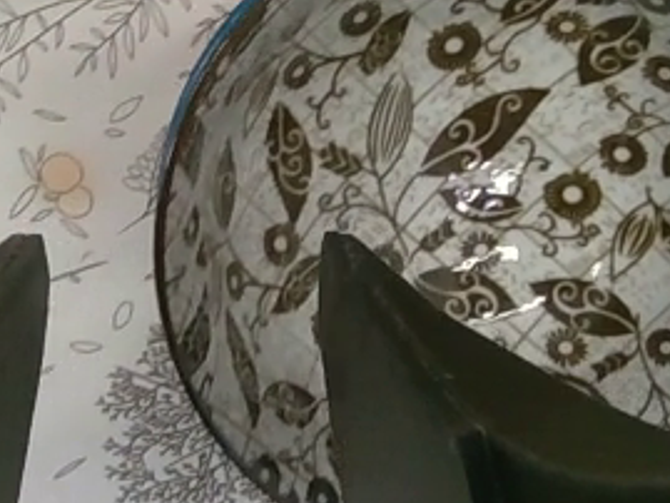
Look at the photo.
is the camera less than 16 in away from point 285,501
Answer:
Yes.
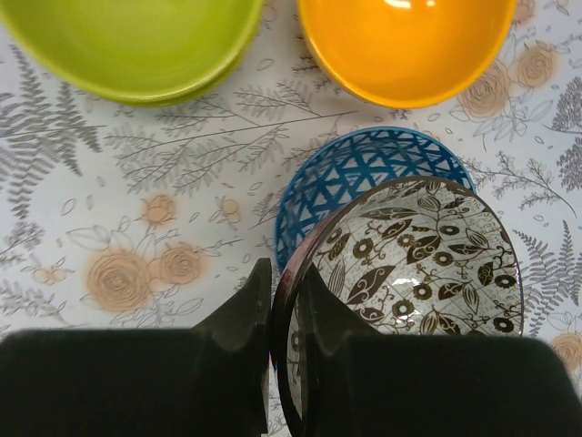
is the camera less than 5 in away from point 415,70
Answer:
No.
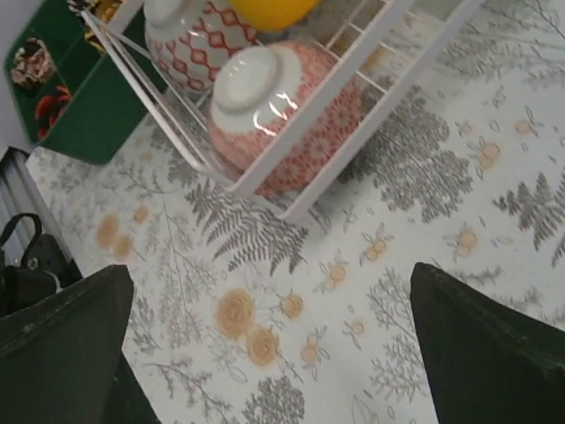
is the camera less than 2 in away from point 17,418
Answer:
No.
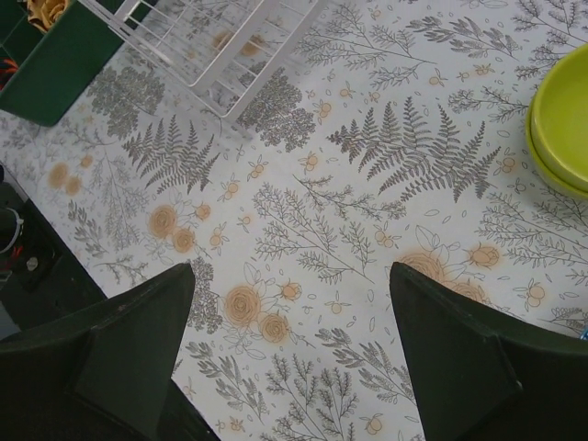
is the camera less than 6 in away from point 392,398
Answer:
No.
